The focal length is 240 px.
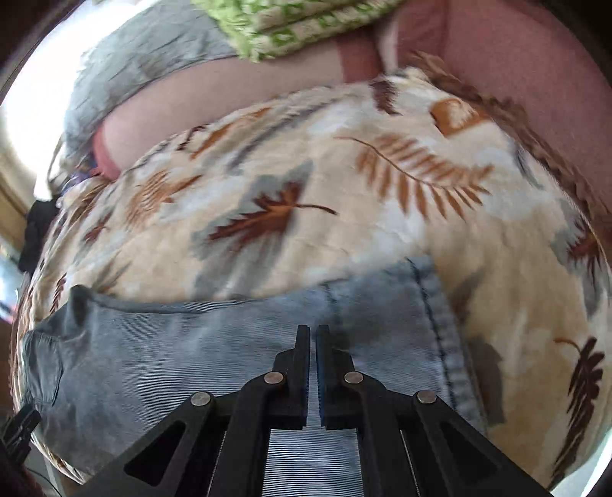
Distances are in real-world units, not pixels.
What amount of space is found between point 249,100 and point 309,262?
44.9 cm

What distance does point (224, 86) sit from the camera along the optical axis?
367 millimetres

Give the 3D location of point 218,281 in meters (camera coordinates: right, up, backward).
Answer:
(-0.078, -0.010, -0.189)

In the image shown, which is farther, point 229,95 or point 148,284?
point 229,95

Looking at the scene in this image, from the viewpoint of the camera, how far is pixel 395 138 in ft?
0.779

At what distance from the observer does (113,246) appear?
0.262 m

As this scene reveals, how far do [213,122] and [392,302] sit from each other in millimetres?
515

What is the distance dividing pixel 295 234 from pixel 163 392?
16.6 cm

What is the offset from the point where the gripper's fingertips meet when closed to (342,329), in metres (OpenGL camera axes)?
(0.018, 0.002, -0.003)

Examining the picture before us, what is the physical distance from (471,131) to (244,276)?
0.342 meters

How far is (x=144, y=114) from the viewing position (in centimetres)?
36.3

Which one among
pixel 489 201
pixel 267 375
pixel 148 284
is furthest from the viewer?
pixel 148 284

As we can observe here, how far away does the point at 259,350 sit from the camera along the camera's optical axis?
0.138 metres

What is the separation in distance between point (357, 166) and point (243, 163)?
147mm

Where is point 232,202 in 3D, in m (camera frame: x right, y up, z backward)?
(-0.083, 0.072, -0.234)

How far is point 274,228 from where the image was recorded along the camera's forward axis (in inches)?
7.97

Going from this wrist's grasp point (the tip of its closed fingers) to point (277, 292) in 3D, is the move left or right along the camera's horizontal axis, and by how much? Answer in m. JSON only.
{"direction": "left", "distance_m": 0.025}

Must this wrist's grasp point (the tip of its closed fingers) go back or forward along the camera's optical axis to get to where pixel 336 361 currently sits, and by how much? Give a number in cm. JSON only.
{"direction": "back", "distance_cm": 4.0}

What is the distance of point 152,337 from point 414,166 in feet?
0.983

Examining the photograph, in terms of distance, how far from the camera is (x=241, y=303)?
0.166m

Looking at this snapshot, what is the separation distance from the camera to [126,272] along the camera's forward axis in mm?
228

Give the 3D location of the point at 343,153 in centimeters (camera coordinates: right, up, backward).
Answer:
(3.6, 12.6, -23.1)

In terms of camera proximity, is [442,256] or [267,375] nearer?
[267,375]

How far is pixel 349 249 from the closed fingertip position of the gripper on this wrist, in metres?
0.076

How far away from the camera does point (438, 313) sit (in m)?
0.117

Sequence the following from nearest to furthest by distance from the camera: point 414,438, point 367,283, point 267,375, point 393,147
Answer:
point 414,438
point 267,375
point 367,283
point 393,147

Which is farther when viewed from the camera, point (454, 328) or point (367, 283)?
point (367, 283)
